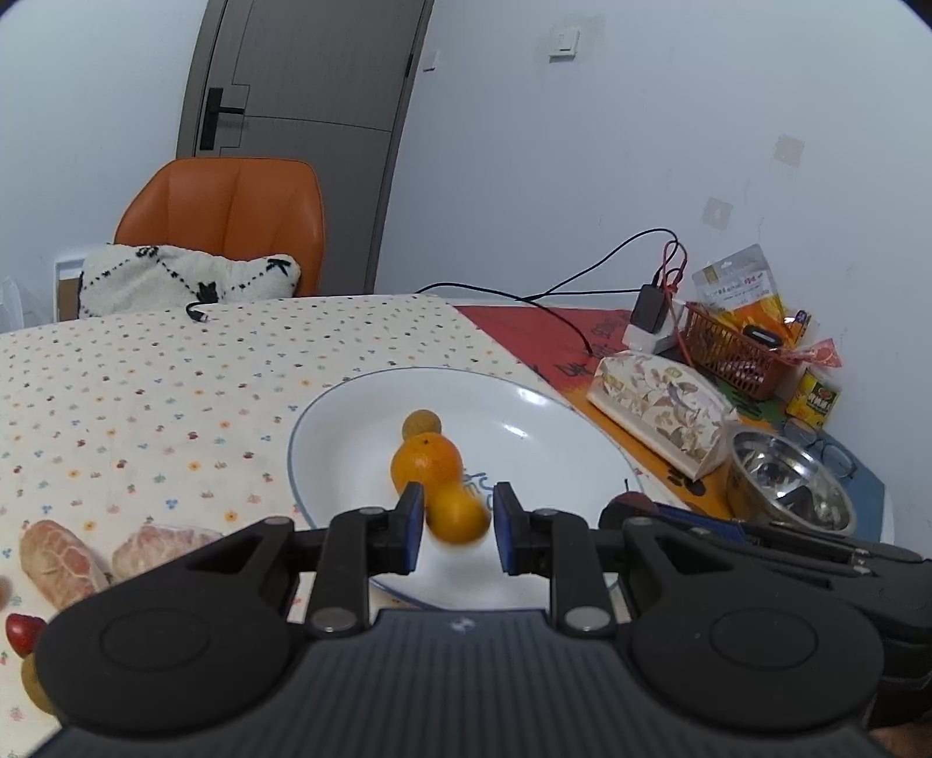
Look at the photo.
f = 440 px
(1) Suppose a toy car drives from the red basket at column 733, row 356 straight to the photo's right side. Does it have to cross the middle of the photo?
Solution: no
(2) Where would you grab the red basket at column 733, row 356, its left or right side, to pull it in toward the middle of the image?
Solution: left
